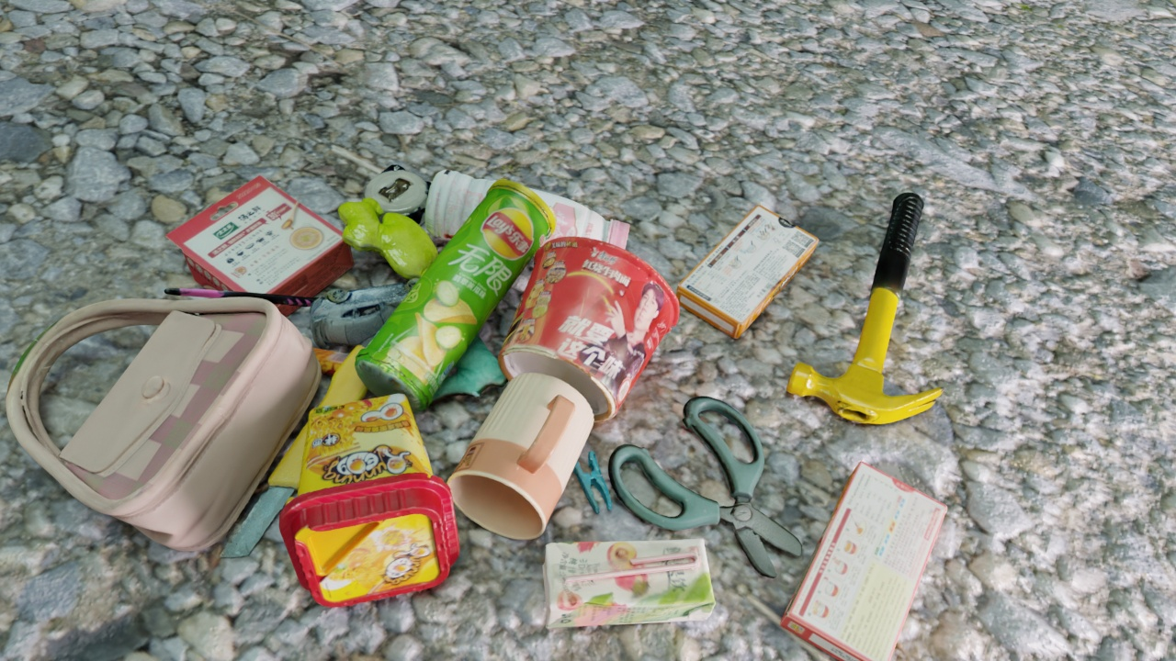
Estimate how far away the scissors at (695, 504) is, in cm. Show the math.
Edge pixels: (691, 397), (797, 555)
Physical size across the line of sight: about 15.8 cm
Apparent size = sqrt((797 - 691)^2 + (555 - 397)^2) = 190 px
Focal length: about 840 px
Distance = focal length * physical size / apparent size = 840 * 15.8 / 190 = 69.9 cm
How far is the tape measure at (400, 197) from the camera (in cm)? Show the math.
Edge pixels: (365, 186), (425, 205)
Physical size across the line of sight: about 6.5 cm
Apparent size = sqrt((425 - 365)^2 + (205 - 186)^2) = 63 px
Distance = focal length * physical size / apparent size = 840 * 6.5 / 63 = 86.7 cm
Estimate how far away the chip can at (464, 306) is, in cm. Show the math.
Edge pixels: (532, 190), (377, 395)
Physical size across the line of sight: about 22.1 cm
Apparent size = sqrt((532 - 377)^2 + (395 - 190)^2) = 257 px
Distance = focal length * physical size / apparent size = 840 * 22.1 / 257 = 72.2 cm
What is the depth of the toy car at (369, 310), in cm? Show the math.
Edge pixels: (311, 305), (407, 293)
Physical size across the line of sight: about 8.7 cm
Apparent size = sqrt((407 - 311)^2 + (305 - 293)^2) = 97 px
Distance = focal length * physical size / apparent size = 840 * 8.7 / 97 = 75.3 cm
